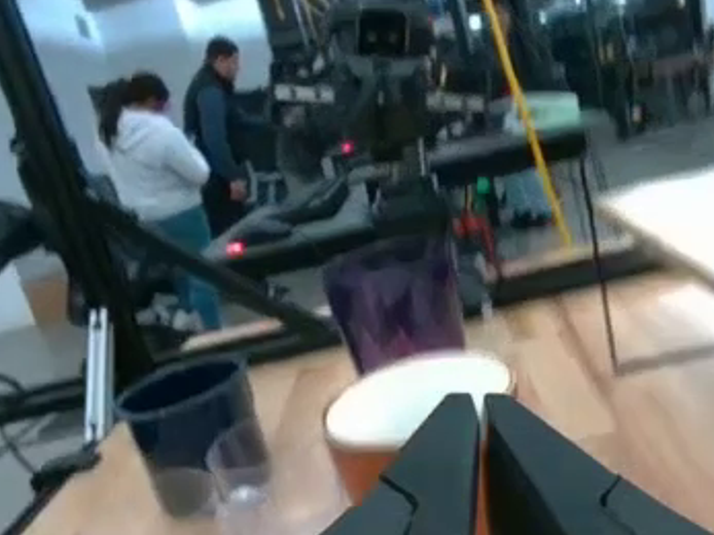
You're trying to reach the black mug. Move left or right?
Answer:
left
Tell me whether the jaws would still fall short of the black mug once pushed 20 centimetres along their axis. (Y/N)
Answer:
Y
